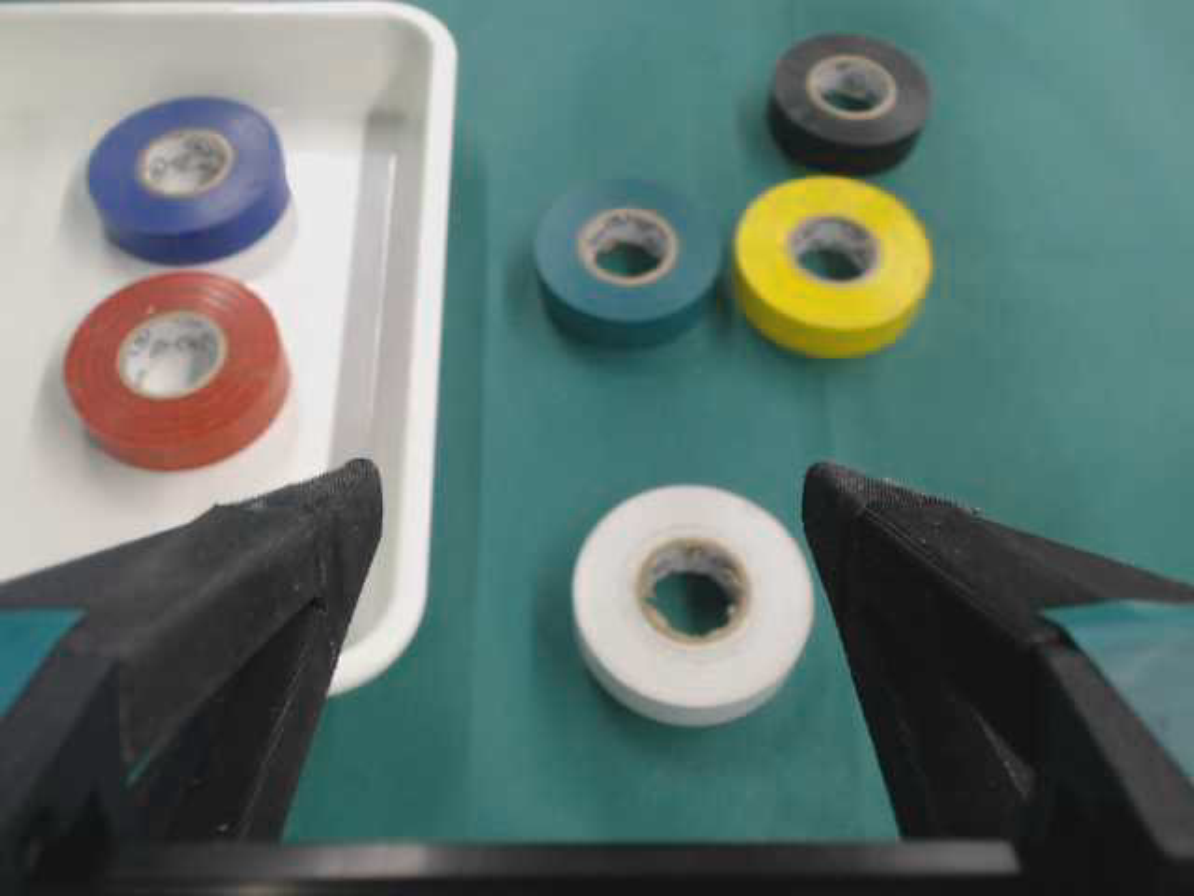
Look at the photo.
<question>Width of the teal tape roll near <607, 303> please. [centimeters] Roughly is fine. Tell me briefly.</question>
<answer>7 cm wide.</answer>
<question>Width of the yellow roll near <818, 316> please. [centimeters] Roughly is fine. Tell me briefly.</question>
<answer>7 cm wide.</answer>
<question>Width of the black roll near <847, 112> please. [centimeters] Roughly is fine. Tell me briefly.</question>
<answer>7 cm wide.</answer>
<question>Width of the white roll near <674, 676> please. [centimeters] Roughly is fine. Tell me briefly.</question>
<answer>8 cm wide.</answer>
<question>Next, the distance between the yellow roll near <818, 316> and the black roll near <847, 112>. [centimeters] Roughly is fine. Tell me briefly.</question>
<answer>11 cm or so.</answer>
